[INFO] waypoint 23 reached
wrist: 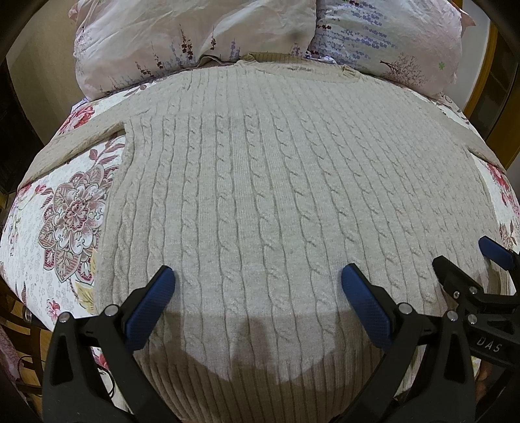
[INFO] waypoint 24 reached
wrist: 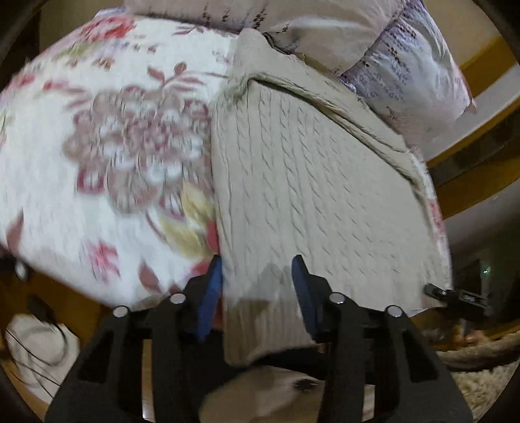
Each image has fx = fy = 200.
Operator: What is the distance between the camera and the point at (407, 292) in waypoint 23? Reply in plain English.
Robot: In camera coordinates, the point at (407, 292) in waypoint 23 has a depth of 102 mm.
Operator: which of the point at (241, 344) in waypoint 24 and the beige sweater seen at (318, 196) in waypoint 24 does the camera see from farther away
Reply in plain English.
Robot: Looking at the point at (241, 344) in waypoint 24 and the beige sweater seen at (318, 196) in waypoint 24, the one further back is the beige sweater seen at (318, 196) in waypoint 24.
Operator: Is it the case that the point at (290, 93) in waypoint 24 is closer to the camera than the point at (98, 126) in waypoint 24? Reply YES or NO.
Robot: NO
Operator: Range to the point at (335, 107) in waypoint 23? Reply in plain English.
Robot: The range from the camera to the point at (335, 107) in waypoint 23 is 218 mm.
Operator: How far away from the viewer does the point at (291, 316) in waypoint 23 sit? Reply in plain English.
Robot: The point at (291, 316) in waypoint 23 has a depth from the camera of 104 mm.
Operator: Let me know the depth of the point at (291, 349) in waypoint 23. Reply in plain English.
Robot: The point at (291, 349) in waypoint 23 sits 94 mm from the camera.
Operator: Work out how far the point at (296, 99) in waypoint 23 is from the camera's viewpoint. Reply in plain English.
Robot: The depth at the point at (296, 99) in waypoint 23 is 224 mm.
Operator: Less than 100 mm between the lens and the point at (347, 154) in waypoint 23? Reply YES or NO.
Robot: NO
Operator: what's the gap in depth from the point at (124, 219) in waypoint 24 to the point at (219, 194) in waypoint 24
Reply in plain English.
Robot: Compared with the point at (124, 219) in waypoint 24, the point at (219, 194) in waypoint 24 is farther from the lens by 35 mm.
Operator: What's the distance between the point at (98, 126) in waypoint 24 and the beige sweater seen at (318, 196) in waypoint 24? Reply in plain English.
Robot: Taking depth into account, the point at (98, 126) in waypoint 24 and the beige sweater seen at (318, 196) in waypoint 24 are 214 mm apart.
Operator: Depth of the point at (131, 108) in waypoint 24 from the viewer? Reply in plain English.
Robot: Measured from the camera, the point at (131, 108) in waypoint 24 is 132 mm away.
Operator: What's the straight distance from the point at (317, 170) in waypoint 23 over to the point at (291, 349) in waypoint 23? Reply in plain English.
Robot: The vector from the point at (317, 170) in waypoint 23 to the point at (291, 349) in waypoint 23 has a length of 134 mm.
